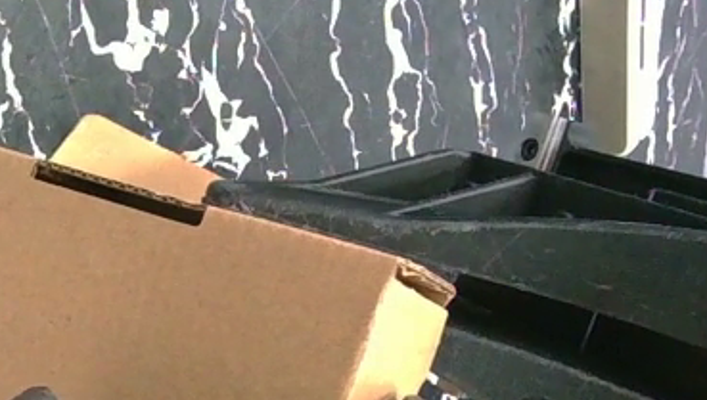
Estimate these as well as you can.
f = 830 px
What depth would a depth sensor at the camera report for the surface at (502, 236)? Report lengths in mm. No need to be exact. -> 173 mm
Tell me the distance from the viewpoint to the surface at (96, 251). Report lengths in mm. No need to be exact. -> 157 mm
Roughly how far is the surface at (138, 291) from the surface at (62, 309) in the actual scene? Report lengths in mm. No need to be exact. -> 19 mm
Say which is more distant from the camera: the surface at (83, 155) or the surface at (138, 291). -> The surface at (83, 155)
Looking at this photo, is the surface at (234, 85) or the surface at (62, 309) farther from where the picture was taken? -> The surface at (234, 85)
